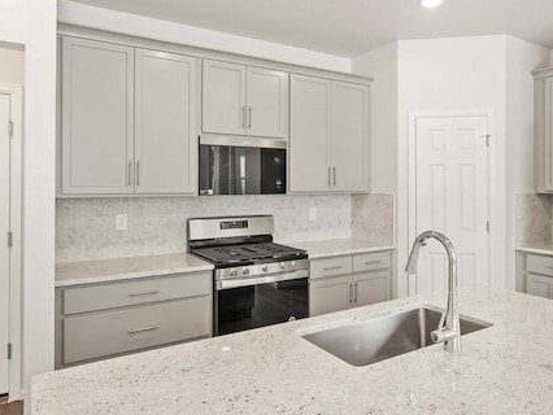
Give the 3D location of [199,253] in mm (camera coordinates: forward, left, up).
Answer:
(3411, 559, -334)

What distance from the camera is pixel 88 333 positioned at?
2.73m

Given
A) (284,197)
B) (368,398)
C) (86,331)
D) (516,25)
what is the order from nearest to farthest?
(368,398) < (86,331) < (516,25) < (284,197)

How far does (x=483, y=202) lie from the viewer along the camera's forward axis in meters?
3.62

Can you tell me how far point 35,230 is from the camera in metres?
2.23

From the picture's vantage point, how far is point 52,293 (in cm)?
228

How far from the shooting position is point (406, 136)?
383 centimetres

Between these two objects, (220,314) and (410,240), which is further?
(410,240)

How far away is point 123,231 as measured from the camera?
134 inches

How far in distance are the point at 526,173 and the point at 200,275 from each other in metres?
2.86

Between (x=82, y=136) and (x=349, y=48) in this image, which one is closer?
(x=82, y=136)

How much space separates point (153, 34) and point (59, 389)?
2848 mm

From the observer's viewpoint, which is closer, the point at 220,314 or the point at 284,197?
the point at 220,314

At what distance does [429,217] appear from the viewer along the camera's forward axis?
379 cm

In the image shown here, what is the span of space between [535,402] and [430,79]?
10.4 feet

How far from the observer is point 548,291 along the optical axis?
345 centimetres

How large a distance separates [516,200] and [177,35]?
122 inches

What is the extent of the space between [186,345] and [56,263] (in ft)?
6.41

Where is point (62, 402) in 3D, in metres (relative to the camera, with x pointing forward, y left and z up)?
(1.21, 0.53, -0.49)

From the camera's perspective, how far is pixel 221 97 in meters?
3.37

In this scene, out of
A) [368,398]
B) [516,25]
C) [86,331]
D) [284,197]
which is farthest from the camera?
[284,197]

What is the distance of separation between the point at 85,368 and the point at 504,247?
10.8 feet

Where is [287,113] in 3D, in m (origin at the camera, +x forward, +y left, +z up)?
(3.69, -0.10, 0.78)
